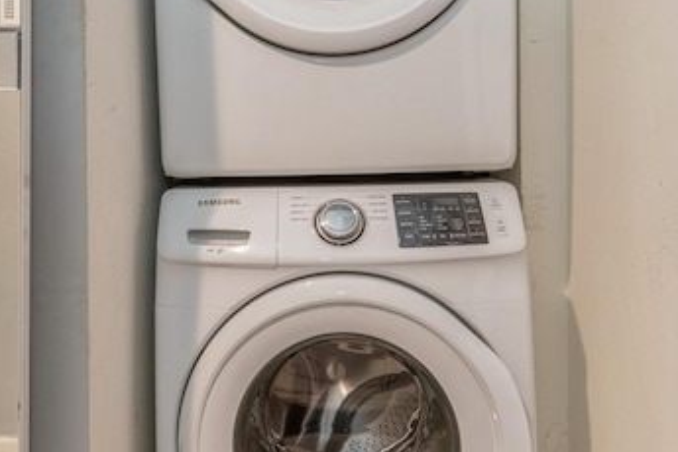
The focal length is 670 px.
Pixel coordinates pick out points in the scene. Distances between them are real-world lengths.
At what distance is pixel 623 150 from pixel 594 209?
0.51ft

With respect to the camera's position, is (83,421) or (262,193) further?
(262,193)

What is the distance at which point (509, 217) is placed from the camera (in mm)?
1116

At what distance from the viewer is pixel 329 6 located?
41.9 inches

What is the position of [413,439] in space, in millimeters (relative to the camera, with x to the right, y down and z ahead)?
(122, 351, 1174)

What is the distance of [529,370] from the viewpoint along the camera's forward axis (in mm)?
1082

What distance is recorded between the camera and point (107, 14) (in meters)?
0.94

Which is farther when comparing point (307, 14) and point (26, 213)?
point (307, 14)

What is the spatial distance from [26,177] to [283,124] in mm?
432

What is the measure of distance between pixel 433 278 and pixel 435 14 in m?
0.43

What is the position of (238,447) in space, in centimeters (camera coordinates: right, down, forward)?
(-16, 34, 108)

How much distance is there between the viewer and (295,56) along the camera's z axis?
1090mm

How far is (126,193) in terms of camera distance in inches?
41.4

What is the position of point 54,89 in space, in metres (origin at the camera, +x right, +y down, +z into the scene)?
(-0.37, -0.18, 0.82)

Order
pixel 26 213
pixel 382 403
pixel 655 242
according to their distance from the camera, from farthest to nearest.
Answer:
pixel 382 403 → pixel 655 242 → pixel 26 213

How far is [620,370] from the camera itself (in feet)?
3.69

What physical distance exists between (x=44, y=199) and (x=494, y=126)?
2.36ft

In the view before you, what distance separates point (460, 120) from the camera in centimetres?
113

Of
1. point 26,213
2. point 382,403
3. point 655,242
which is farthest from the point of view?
point 382,403

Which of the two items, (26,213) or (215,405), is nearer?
(26,213)

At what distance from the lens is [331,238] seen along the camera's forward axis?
105cm

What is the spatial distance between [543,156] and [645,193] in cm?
34

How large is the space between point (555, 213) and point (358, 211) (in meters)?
0.47
